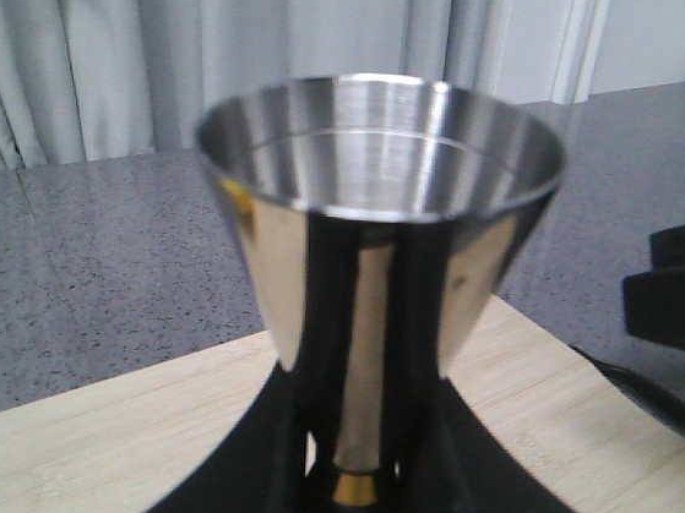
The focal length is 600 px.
Estimate how far from the lens point 178,285 is. In millimeters, please.
Answer: 381
How far back from the lens is point 207,241 (millimeters)?
Answer: 431
Along the viewing direction, how far away is point 505,119 (millimeters)?
Answer: 97
Say the depth of point 121,340. In millimeters, please.
Answer: 331
If I drew a straight line from point 178,285 to point 601,25, how long would it be (millimeters)?
Answer: 693
I want to know how far point 142,265 is from the camera. In millimeters, please.
Answer: 400
distance point 505,119 and point 207,241
In millimeters, please.
Answer: 356
Range to point 207,310 (millimeters)?
Answer: 359
